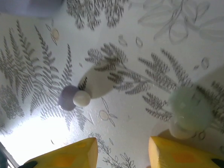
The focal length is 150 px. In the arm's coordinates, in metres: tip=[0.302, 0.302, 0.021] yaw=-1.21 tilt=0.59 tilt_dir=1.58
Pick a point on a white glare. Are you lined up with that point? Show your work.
White glare: at (30, 129)
Where the gripper would land: (130, 136)
Gap right in the picture ≈ -0.145 m
Gap up in the picture ≈ -0.037 m (as if seen from straight overhead; perspective puts the point's pixel above the landing spot)
Picture right, in the arm's axes = (cos(yaw), sin(yaw)) = (cos(-1.21), sin(-1.21)) = (0.353, -0.936)
Picture up, in the arm's axes = (-sin(yaw), cos(yaw)) = (0.936, 0.353)
Move = gap right × picture right + gap up × picture up = -0.145 × (0.353, -0.936) + (-0.037) × (0.936, 0.353) = (-0.086, 0.123) m
Goal = tip + move = (0.302, 0.302) + (-0.086, 0.123) = (0.216, 0.425) m
Length of the move = √((-0.086)² + 0.123²) = 0.150 m
Lined up (within 0.02 m)? 0.150 ≥ 0.02, so no
